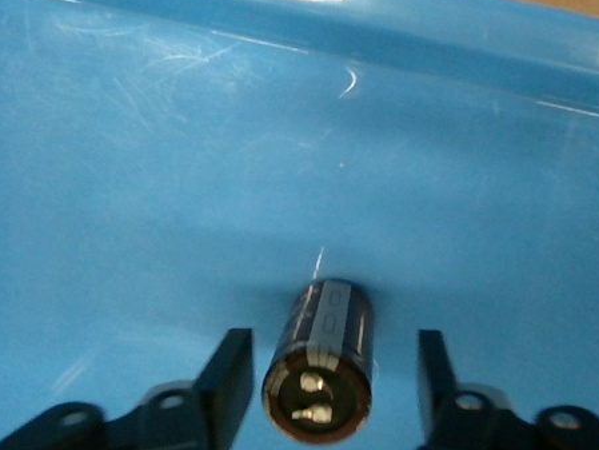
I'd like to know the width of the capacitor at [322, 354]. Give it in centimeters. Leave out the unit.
3
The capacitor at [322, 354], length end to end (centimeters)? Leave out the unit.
5
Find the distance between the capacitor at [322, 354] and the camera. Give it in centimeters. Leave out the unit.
14
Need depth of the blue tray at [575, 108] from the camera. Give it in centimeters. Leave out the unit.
16
